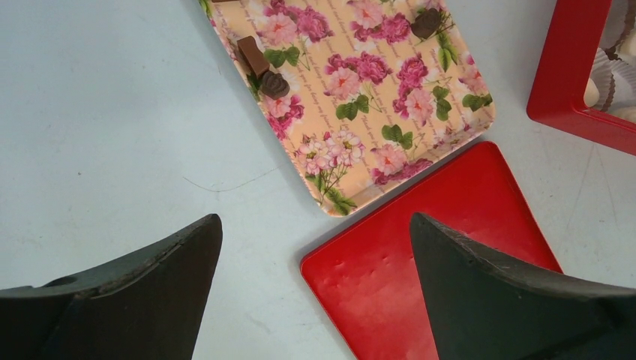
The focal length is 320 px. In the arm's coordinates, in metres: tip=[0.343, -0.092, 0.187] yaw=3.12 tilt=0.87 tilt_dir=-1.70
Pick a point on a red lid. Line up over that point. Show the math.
Red lid: at (358, 270)
Where the gripper would land: (294, 194)
Gap right in the image ≈ 0.067 m
Gap up in the image ≈ -0.080 m
Image right, in the arm's axes = (cos(yaw), sin(yaw)) = (cos(3.12), sin(3.12)) = (-1.000, 0.022)
Image up, in the arm's axes = (-sin(yaw), cos(yaw)) = (-0.022, -1.000)
Move = gap right * image right + gap up * image up = 0.067 * (-1.000, 0.022) + (-0.080) * (-0.022, -1.000) = (-0.065, 0.081) m
New position = tip + move = (0.343, -0.092) + (-0.065, 0.081) = (0.278, -0.011) m
Length of the move = sqrt((-0.065)^2 + 0.081^2) = 0.104 m
Lined up before moving (within 0.02 m)? 0.104 >= 0.02, so no
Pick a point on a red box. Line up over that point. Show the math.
Red box: at (557, 109)
Where the gripper would land: (294, 194)
Gap right in the image ≈ 0.262 m
Gap up in the image ≈ 0.087 m
Image right, in the arm's axes = (cos(yaw), sin(yaw)) = (cos(3.12), sin(3.12)) = (-1.000, 0.022)
Image up, in the arm's axes = (-sin(yaw), cos(yaw)) = (-0.022, -1.000)
Move = gap right * image right + gap up * image up = 0.262 * (-1.000, 0.022) + 0.087 * (-0.022, -1.000) = (-0.264, -0.081) m
New position = tip + move = (0.343, -0.092) + (-0.264, -0.081) = (0.079, -0.173) m
Length of the move = sqrt((-0.264)^2 + (-0.081)^2) = 0.276 m
Lined up before moving (within 0.02 m)? 0.276 >= 0.02, so no
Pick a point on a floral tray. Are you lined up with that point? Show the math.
Floral tray: at (387, 105)
Where the gripper would land: (294, 194)
Gap right in the image ≈ 0.095 m
Gap up in the image ≈ 0.092 m
Image right, in the arm's axes = (cos(yaw), sin(yaw)) = (cos(3.12), sin(3.12)) = (-1.000, 0.022)
Image up, in the arm's axes = (-sin(yaw), cos(yaw)) = (-0.022, -1.000)
Move = gap right * image right + gap up * image up = 0.095 * (-1.000, 0.022) + 0.092 * (-0.022, -1.000) = (-0.097, -0.090) m
New position = tip + move = (0.343, -0.092) + (-0.097, -0.090) = (0.246, -0.182) m
Length of the move = sqrt((-0.097)^2 + (-0.090)^2) = 0.132 m
Lined up (within 0.02 m)? 0.132 >= 0.02, so no
